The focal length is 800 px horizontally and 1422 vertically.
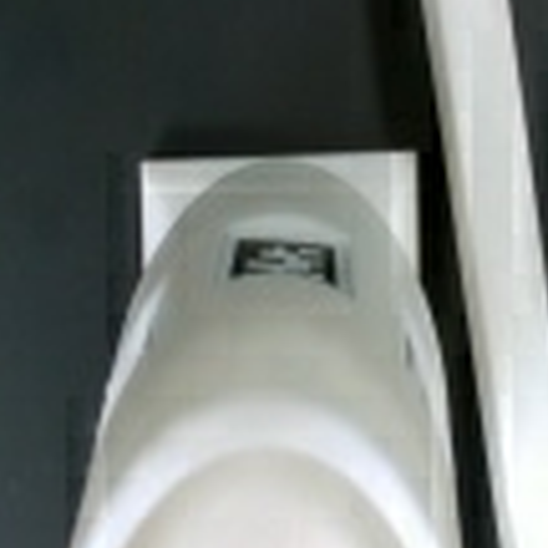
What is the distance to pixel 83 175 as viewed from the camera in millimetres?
261

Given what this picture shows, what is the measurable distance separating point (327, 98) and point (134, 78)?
0.195 feet

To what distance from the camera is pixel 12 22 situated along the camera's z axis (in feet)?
0.849

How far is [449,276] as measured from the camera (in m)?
0.255

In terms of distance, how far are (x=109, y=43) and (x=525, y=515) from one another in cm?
15.1

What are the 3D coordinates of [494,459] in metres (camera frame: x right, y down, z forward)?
(0.067, 0.032, 0.237)

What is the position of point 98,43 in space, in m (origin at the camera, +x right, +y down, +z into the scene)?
(-0.053, -0.040, 0.258)

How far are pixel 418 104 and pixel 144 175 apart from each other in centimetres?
8.6

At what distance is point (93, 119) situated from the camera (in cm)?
26.0

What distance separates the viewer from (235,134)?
0.258 meters

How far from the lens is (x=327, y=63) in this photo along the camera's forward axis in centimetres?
25.6

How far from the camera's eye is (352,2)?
0.254 m

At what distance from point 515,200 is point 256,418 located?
0.134 meters

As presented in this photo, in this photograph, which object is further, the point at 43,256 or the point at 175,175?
the point at 43,256

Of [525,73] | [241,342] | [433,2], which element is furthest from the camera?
[525,73]

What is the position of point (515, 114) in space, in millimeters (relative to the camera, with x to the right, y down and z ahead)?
(69, -26, 224)

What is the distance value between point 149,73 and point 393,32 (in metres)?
0.077

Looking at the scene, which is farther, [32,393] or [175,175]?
[32,393]

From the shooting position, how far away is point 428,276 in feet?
0.839

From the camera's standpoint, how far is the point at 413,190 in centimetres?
24.7

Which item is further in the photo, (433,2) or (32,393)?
(32,393)

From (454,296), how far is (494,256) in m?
0.030

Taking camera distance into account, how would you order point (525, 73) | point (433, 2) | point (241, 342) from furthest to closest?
point (525, 73), point (433, 2), point (241, 342)
